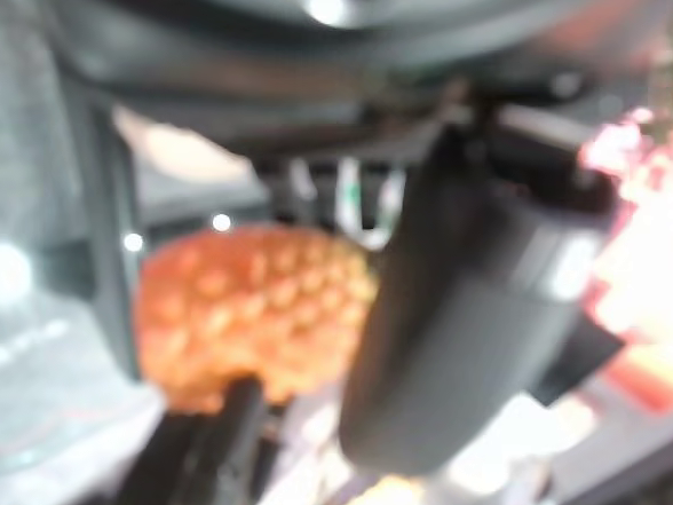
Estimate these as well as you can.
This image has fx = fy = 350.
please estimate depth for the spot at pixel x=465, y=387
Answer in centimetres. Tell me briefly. I'd estimate 6 centimetres.
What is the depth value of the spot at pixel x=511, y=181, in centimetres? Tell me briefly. Depth: 5 centimetres.
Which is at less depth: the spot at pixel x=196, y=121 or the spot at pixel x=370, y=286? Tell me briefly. The spot at pixel x=196, y=121, I think.
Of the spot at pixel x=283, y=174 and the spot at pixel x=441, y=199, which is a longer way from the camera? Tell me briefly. The spot at pixel x=283, y=174.
